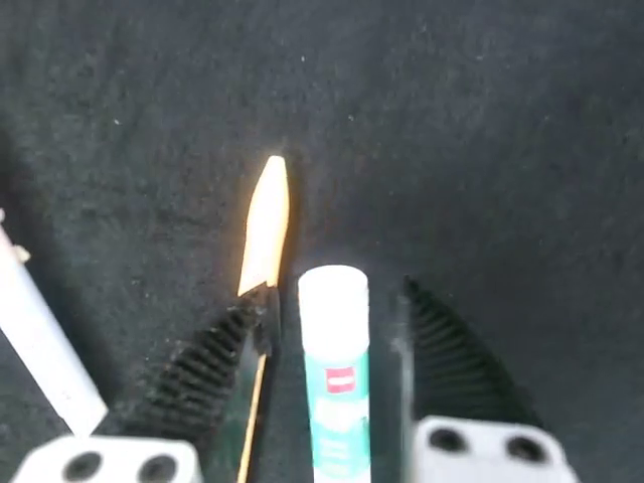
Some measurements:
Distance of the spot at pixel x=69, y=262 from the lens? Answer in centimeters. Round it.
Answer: That's 14 cm.
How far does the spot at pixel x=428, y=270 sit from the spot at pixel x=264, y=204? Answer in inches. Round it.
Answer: About 2 in, straight-line.
